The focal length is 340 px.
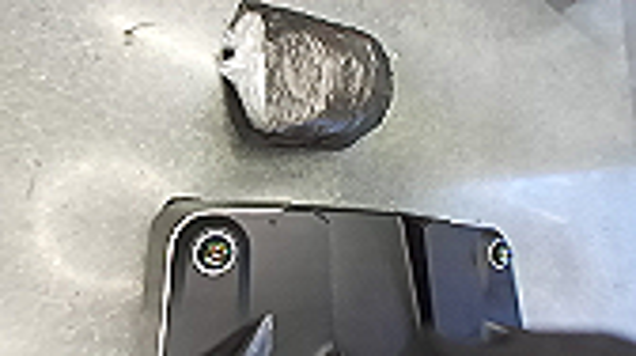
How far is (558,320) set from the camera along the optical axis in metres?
1.227

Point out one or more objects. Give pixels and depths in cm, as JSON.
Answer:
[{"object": "grey floor", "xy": [85, 104], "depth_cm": 65.4}]

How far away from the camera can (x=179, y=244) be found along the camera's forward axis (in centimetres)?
43.0

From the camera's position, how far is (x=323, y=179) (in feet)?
2.789

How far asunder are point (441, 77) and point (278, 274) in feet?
2.873

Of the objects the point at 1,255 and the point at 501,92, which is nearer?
the point at 1,255

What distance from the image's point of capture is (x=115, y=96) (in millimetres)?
676

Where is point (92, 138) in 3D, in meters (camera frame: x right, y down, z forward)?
(-0.428, -0.075, 0.653)

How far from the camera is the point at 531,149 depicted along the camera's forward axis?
4.113ft

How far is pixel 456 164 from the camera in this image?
107.7 centimetres

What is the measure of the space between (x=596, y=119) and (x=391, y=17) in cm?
111.4

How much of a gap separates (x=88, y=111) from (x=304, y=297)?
53.9 cm

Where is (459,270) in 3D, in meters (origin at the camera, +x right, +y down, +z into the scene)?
(0.260, 0.171, 0.630)

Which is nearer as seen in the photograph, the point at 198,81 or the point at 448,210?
the point at 198,81

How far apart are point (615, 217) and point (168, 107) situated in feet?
5.866

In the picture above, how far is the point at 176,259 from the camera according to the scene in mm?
424

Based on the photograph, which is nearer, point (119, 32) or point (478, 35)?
point (119, 32)

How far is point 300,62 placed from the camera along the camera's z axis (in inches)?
24.49
